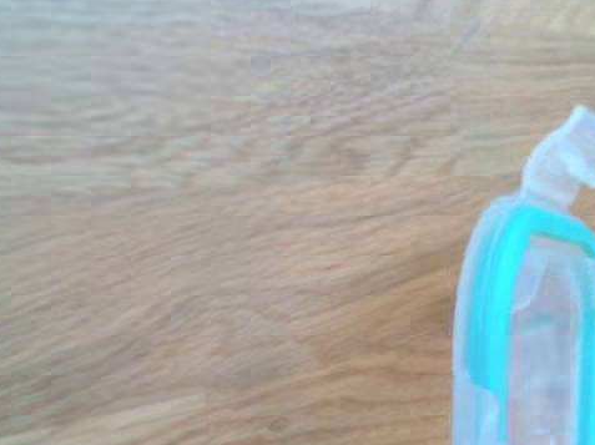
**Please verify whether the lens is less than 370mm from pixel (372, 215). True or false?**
True

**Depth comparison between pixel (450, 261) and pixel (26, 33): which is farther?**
pixel (450, 261)

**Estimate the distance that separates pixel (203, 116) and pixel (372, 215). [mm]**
60

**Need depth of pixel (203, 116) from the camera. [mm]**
189

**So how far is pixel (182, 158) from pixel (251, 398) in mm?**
64

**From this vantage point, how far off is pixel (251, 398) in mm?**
193

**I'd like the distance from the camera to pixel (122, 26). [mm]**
177

